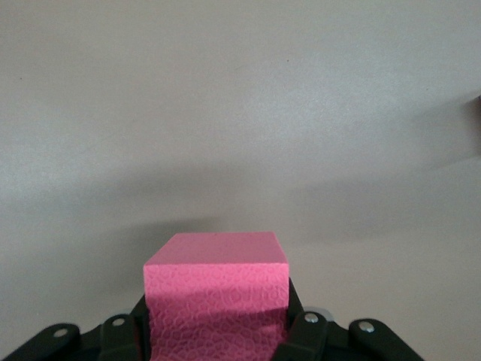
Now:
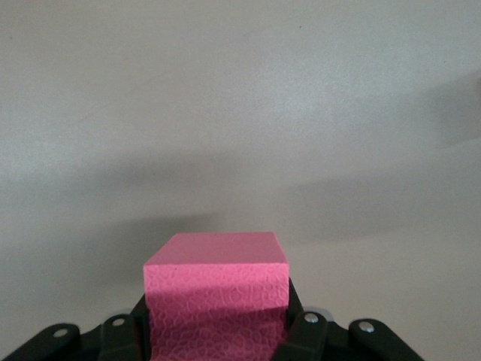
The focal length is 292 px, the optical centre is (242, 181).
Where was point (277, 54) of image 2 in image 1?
[267, 86]
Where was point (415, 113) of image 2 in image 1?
[401, 138]
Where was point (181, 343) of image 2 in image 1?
moved
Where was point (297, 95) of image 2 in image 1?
[287, 123]
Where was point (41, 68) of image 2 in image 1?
[48, 105]
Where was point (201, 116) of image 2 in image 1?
[196, 145]
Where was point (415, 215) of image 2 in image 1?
[407, 236]
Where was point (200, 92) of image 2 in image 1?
[195, 123]
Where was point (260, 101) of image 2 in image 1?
[252, 130]
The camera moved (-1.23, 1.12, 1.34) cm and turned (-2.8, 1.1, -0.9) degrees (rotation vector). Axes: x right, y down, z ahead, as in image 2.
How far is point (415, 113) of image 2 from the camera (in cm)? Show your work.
In image 1: (401, 138)
Lens distortion: small
Corrected for the turn = (401, 138) rotated by (2.8, -1.1, 0.9) degrees = (396, 126)
Parallax in x = 396 - 415 = -19 px
Pixels from centre = 396 - 242 = 154 px
Depth = (focal length * move right - pixels from centre * move ahead) / parallax = (292 * (-1.23) - 154 * 1.34) / (-19) = (-359.16 - 206.36) / (-19) = -565.52 / (-19) = 29.8 cm
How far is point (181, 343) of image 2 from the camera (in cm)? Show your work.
In image 1: it moved, so can't triangulate
Estimated depth ~ 13.3 cm
